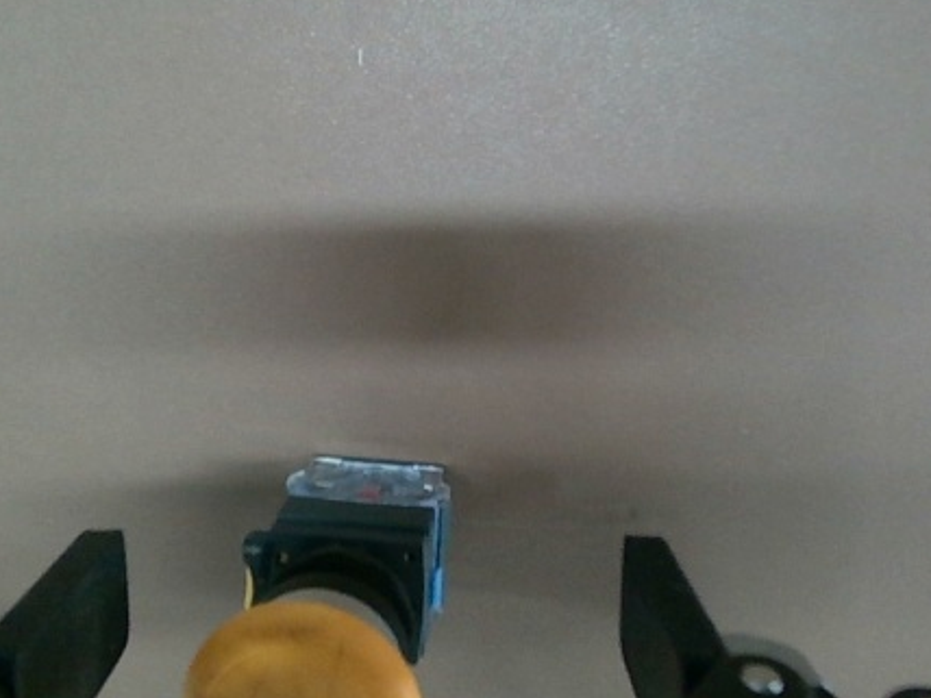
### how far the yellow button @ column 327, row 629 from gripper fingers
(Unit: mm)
roughly 33 mm

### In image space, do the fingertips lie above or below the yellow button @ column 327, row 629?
above

